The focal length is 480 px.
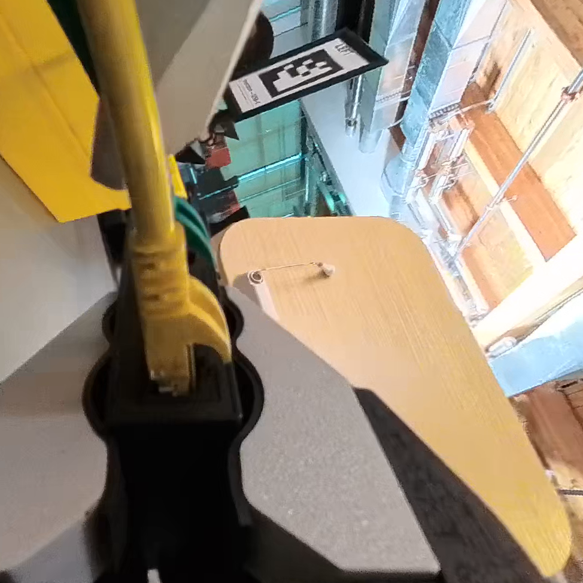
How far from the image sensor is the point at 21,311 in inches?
9.29

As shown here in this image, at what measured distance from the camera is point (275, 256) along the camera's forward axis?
445 millimetres

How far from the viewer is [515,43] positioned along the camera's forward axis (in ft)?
14.644

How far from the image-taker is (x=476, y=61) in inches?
169.56

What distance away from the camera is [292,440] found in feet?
0.271

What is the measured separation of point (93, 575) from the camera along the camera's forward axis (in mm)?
66

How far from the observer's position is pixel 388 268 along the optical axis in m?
0.505

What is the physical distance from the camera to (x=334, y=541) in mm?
66

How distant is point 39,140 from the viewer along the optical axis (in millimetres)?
281
